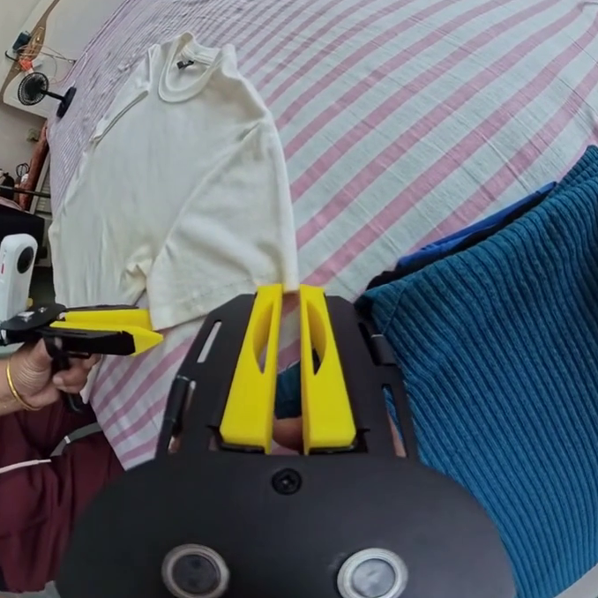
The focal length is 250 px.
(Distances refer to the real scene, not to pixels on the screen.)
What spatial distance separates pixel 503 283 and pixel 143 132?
569mm

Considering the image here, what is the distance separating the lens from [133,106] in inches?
14.86

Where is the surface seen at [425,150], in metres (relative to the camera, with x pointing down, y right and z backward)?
(-0.134, 0.117, -0.185)

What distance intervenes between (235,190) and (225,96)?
156 millimetres

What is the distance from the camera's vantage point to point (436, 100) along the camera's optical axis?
0.17 metres

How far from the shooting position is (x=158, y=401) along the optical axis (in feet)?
1.08

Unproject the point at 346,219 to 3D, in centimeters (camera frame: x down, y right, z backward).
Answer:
(-7.3, 4.4, -21.9)

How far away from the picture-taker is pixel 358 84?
0.20 meters

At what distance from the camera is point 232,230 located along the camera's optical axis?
264 mm

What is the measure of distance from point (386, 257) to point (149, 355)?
1.167 feet

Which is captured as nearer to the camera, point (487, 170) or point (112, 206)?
point (487, 170)

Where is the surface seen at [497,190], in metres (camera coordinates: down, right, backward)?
(-0.092, 0.173, -0.162)

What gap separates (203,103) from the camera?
28.7 cm

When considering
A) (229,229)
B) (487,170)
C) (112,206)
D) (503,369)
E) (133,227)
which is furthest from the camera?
(112,206)

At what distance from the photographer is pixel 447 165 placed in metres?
0.18

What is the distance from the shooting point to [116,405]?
0.39 metres

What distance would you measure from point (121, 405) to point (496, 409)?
56.0cm

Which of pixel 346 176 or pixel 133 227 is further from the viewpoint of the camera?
pixel 133 227

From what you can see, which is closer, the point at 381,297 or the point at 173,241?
the point at 381,297

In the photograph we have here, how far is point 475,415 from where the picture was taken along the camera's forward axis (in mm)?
116

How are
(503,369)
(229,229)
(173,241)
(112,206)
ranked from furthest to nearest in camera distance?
1. (112,206)
2. (173,241)
3. (229,229)
4. (503,369)

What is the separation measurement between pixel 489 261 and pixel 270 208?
0.20m

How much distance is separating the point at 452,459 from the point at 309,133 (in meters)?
0.31
